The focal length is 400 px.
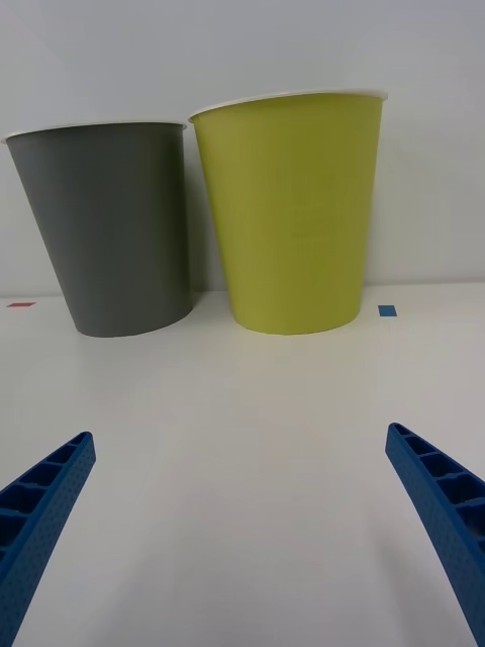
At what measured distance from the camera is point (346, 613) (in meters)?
0.165

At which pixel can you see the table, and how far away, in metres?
(244, 405), 0.317 metres

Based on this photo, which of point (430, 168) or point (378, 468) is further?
point (430, 168)

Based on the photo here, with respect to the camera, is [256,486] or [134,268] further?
[134,268]

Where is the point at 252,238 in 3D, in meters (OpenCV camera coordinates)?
(0.011, -0.087, 0.402)

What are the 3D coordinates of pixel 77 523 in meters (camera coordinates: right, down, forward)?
(-0.093, 0.112, 0.222)

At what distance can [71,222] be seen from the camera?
41.8 cm

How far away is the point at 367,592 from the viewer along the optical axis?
0.172 m

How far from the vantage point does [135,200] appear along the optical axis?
42.0cm

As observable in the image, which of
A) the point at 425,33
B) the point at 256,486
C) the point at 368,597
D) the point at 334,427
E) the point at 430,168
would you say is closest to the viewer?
the point at 368,597

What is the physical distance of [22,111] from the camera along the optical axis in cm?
54.9

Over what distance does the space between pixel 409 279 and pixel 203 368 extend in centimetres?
34.9

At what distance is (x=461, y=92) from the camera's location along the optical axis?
1.510 feet

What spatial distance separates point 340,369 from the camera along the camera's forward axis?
0.357m

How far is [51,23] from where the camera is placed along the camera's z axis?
0.497m

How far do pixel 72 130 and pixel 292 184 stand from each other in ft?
0.705

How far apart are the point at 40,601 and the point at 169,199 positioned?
381 mm

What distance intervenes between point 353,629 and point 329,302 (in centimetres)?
30.8
